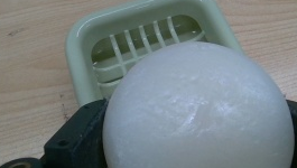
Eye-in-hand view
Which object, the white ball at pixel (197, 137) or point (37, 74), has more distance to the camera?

point (37, 74)

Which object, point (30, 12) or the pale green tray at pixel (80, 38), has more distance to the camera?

point (30, 12)

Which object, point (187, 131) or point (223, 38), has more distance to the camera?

point (223, 38)

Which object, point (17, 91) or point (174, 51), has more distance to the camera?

point (17, 91)

